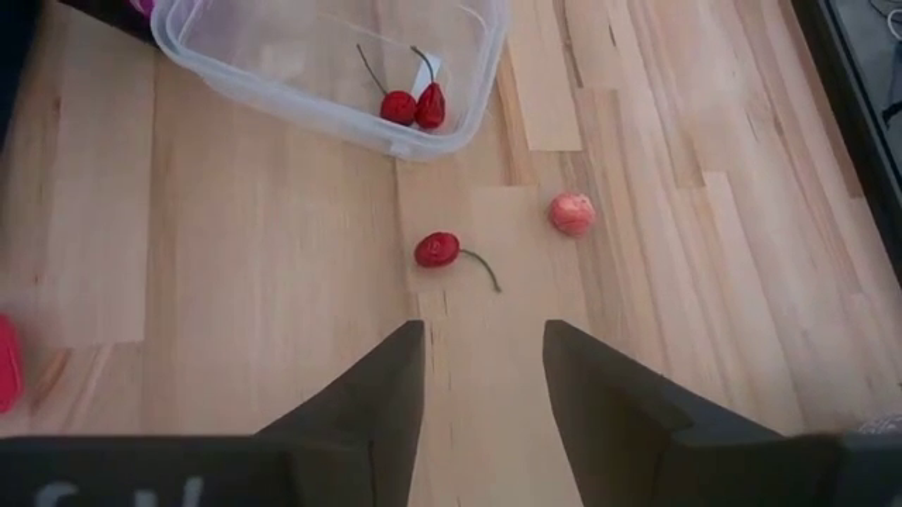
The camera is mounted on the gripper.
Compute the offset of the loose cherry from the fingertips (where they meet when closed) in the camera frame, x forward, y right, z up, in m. [0.151, -0.015, 0.022]
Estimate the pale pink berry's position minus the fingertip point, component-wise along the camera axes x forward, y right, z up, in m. [0.182, 0.068, 0.044]
